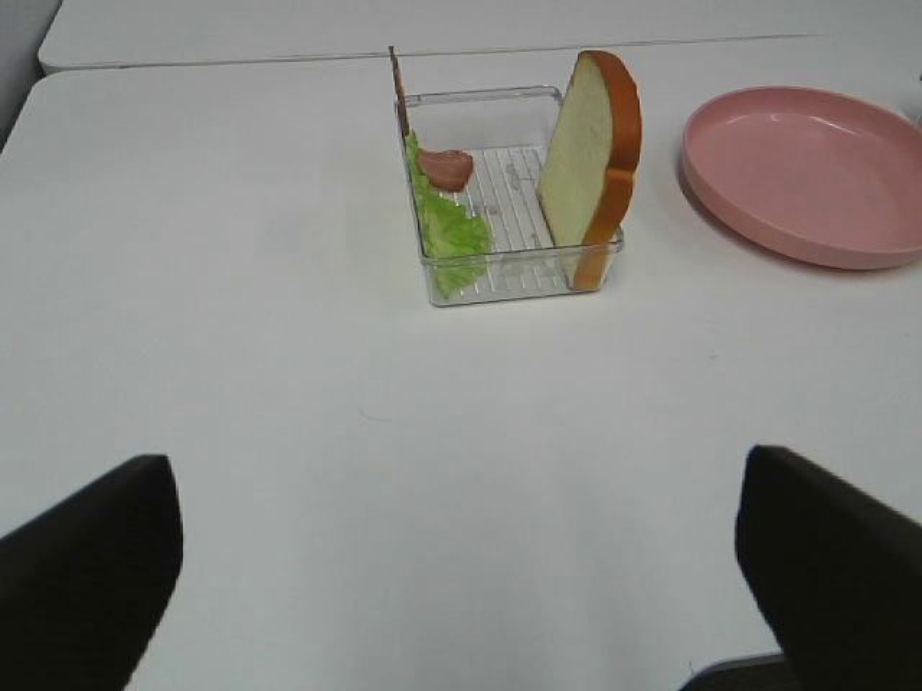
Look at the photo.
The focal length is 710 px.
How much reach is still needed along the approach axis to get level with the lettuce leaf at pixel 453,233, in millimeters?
Around 402 millimeters to go.
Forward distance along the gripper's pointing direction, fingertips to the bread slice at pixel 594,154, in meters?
Approximately 0.344 meters.
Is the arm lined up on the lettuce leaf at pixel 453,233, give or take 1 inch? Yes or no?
No.
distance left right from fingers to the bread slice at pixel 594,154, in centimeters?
8.9 centimeters to the right to line up with the bread slice at pixel 594,154.
